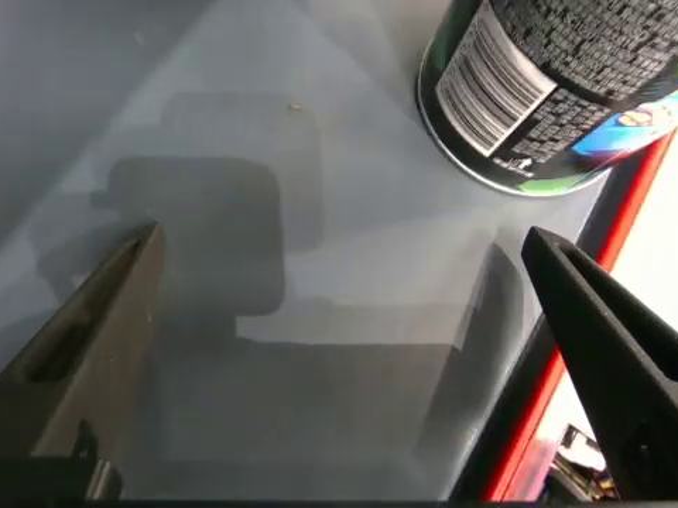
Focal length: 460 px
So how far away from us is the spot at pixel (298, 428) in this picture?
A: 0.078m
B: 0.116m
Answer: B
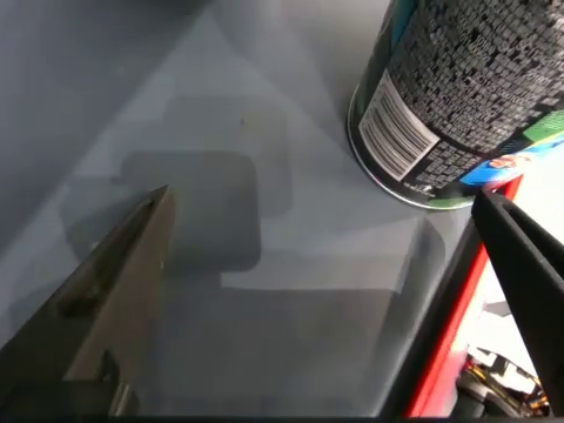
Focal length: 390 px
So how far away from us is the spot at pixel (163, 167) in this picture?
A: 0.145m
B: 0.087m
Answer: A
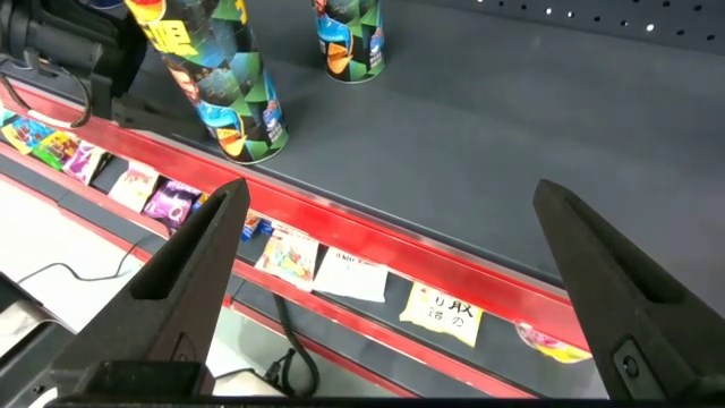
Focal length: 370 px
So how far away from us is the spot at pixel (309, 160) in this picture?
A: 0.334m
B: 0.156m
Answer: A
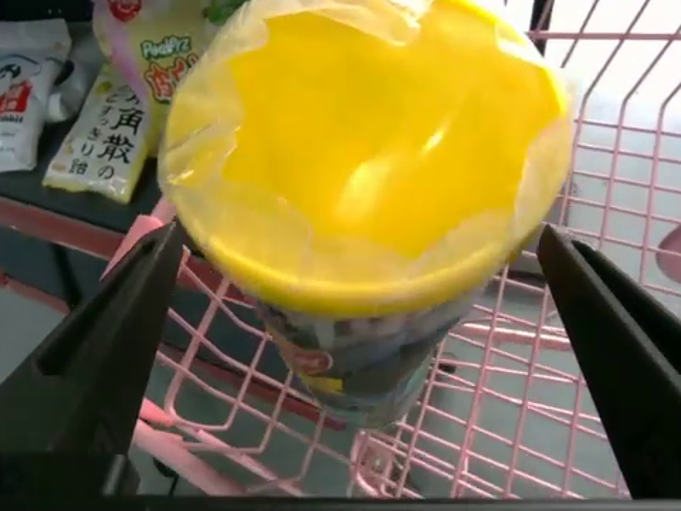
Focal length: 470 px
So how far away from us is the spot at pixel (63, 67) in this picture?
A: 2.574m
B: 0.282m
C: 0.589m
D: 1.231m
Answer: C
